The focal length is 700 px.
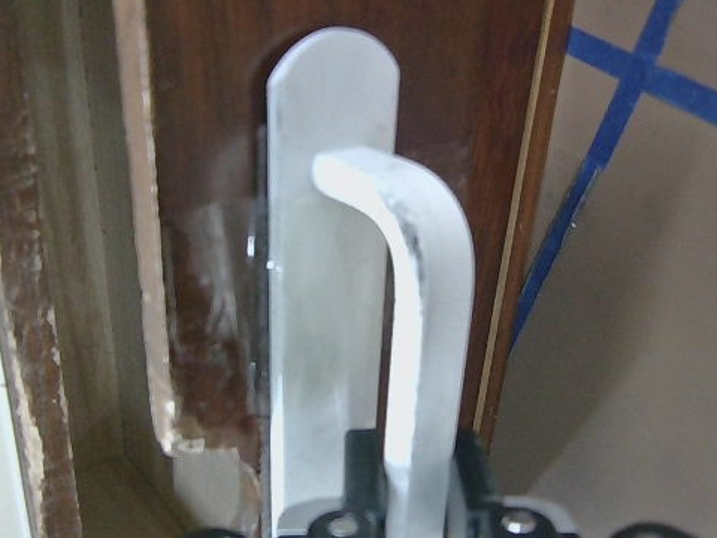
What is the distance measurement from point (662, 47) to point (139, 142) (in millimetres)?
191

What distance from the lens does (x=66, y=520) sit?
20.4cm

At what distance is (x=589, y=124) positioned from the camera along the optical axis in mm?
267

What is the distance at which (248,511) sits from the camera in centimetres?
15.8

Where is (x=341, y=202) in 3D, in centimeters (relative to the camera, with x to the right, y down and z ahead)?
(-0.3, -1.3, 13.9)

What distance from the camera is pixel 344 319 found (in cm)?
14.8

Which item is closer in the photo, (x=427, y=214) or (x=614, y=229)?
(x=427, y=214)

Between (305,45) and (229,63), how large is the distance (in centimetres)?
1.4

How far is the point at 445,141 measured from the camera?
0.172m

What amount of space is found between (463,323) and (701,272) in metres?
0.154

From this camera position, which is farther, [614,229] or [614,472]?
[614,472]

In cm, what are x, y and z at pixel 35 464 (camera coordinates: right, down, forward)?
(-9.0, 5.4, 19.2)

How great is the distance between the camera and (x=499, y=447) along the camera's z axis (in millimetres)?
342

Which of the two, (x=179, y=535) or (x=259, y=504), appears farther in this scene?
(x=179, y=535)

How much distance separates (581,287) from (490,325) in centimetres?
4.2

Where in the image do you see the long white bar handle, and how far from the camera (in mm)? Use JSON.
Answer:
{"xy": [423, 311], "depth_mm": 120}

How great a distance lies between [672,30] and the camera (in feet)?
0.771

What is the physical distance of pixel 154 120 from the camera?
0.119 meters
